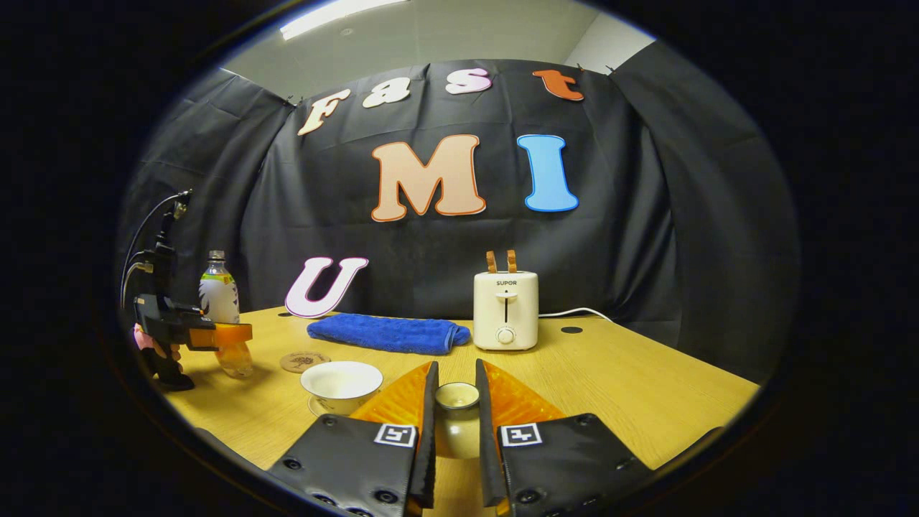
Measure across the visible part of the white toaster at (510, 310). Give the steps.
Real size ≈ 13.3 cm
Opposite edges: (473, 310), (538, 310)
Size in pixels = 538 − 473 = 65 px
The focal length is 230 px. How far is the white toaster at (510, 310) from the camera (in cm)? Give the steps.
Depth = focal length × real size ÷ size in pixels = 230 × 13.3 ÷ 65 = 47.1 cm
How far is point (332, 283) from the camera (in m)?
0.857
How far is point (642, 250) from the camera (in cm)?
58.9
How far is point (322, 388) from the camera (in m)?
0.183
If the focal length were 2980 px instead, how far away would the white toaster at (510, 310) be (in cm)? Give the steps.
Depth = focal length × real size ÷ size in pixels = 2980 × 13.3 ÷ 65 = 609.8 cm
